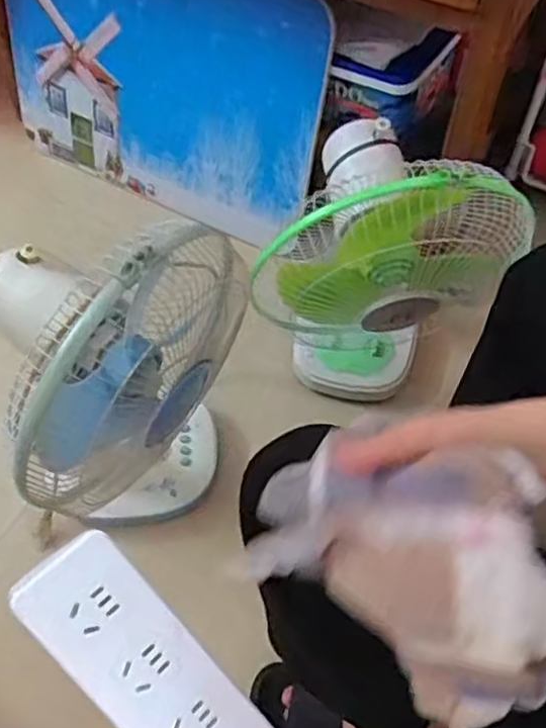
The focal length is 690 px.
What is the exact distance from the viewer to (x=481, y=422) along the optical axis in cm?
39.1

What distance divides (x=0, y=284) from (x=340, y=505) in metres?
0.51

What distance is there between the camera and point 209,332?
727 millimetres

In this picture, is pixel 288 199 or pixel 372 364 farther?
pixel 288 199

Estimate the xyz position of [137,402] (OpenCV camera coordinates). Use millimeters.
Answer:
(-139, 42, 707)

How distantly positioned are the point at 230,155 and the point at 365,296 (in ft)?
1.34

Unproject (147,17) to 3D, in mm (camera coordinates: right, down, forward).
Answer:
(-187, -508, 1101)

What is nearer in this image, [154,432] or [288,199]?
[154,432]

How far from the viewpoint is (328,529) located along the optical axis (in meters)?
0.34

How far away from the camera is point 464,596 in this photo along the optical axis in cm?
32.1

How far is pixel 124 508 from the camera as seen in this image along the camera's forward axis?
36.51 inches

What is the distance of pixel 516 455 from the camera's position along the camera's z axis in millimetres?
368

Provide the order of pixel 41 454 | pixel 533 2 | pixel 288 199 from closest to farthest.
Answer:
pixel 41 454 < pixel 533 2 < pixel 288 199

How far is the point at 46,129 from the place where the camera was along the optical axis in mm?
1292

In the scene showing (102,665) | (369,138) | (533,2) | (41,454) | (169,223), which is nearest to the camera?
(102,665)

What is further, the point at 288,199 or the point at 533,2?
the point at 288,199

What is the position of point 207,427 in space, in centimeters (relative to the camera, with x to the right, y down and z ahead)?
(-9.6, 9.5, 100.8)

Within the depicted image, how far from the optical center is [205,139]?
115.5 cm

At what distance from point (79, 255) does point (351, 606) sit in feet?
3.58

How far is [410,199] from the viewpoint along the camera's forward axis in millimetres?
696

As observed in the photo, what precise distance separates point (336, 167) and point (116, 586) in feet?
2.12

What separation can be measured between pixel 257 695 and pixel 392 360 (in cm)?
49.9

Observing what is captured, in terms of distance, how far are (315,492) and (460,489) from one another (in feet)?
0.24
